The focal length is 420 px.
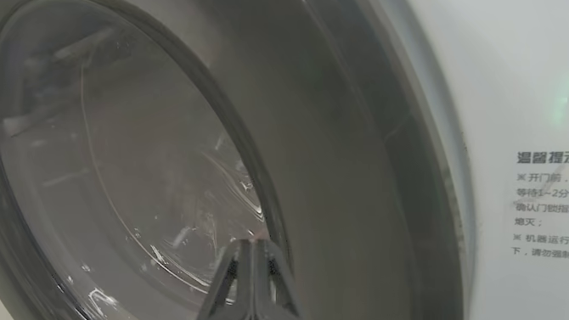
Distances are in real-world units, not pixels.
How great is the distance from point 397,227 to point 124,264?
0.302m

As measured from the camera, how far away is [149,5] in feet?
0.540

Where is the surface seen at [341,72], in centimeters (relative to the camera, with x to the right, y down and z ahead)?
(1.7, -2.7, 13.5)

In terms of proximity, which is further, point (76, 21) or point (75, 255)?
point (75, 255)

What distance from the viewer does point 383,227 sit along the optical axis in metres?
0.144

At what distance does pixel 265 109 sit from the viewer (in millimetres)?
155

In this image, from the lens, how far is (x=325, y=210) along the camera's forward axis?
0.513ft

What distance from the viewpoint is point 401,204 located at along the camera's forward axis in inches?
5.46

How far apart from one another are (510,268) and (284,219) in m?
0.093

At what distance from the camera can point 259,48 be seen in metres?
0.145

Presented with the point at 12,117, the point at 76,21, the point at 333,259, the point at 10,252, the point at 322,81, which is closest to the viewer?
the point at 322,81

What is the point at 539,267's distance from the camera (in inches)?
6.69

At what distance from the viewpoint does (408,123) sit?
13.5 cm

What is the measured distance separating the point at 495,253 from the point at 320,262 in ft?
0.237

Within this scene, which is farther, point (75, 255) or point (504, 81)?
point (75, 255)

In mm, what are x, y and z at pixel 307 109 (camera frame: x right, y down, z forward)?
(7, -17, 144)

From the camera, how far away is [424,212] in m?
0.138

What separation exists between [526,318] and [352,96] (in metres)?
0.125

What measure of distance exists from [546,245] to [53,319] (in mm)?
398

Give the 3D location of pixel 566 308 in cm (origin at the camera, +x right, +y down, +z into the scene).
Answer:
(11.0, 5.9, 17.0)

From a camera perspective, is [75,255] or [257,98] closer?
[257,98]

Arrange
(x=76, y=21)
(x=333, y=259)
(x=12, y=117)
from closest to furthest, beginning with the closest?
1. (x=333, y=259)
2. (x=76, y=21)
3. (x=12, y=117)
